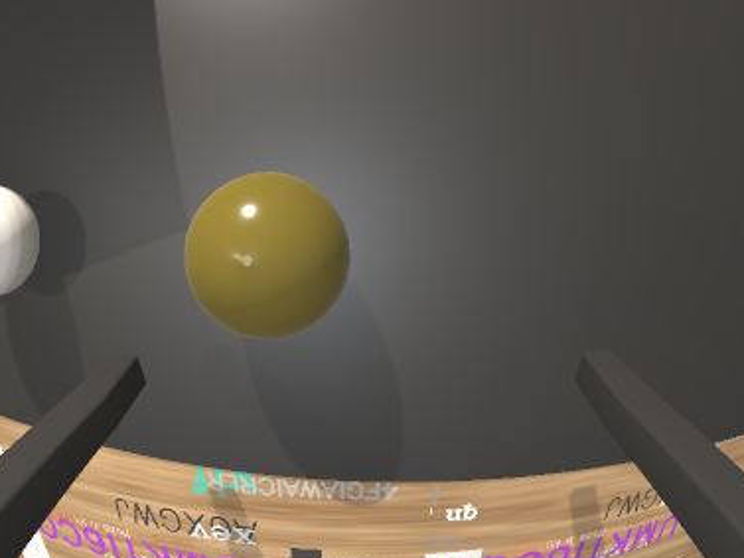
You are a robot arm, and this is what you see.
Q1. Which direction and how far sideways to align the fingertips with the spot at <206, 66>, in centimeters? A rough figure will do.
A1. left by 5 centimeters

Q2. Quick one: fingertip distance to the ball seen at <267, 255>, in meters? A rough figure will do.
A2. 0.03 meters

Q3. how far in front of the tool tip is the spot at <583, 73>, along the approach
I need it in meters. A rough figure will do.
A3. 0.06 meters

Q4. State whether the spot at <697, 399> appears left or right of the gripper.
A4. right

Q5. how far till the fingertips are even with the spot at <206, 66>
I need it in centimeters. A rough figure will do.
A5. 5 centimeters

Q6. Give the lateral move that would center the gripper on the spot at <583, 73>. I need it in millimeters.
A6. right by 75 millimeters

